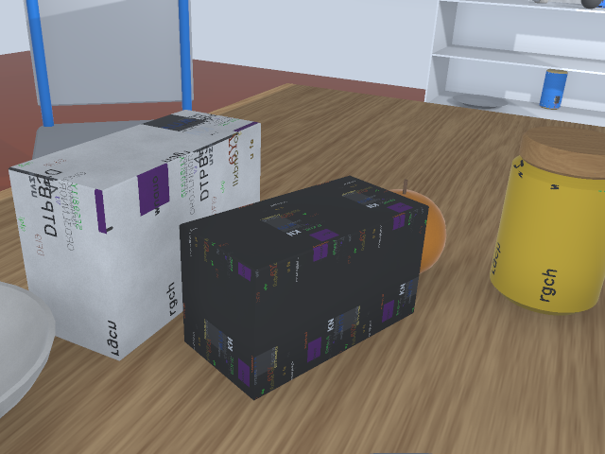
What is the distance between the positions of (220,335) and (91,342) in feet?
0.256

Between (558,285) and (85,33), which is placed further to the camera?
(85,33)

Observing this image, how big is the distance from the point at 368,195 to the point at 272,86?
4240 millimetres

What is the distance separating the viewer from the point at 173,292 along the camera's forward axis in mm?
360

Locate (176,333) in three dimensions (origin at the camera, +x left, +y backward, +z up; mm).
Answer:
(75, -354, -63)

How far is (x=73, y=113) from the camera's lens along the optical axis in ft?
11.512

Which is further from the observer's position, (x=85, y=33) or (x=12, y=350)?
(x=85, y=33)

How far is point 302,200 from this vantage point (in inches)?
13.84

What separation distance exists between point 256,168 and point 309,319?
14.5 cm

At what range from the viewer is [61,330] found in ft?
1.115

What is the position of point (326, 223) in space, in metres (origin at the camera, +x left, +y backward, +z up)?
(-0.013, -0.323, 0.002)

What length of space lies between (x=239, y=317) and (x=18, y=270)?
8.01 inches

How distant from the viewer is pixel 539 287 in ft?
1.246

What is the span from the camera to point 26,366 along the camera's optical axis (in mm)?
299

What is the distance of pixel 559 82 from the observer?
6.324 ft

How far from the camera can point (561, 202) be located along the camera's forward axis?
35.5 centimetres

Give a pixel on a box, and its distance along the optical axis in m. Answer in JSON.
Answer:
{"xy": [128, 220], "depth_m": 0.307}

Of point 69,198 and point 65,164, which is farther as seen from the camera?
point 65,164
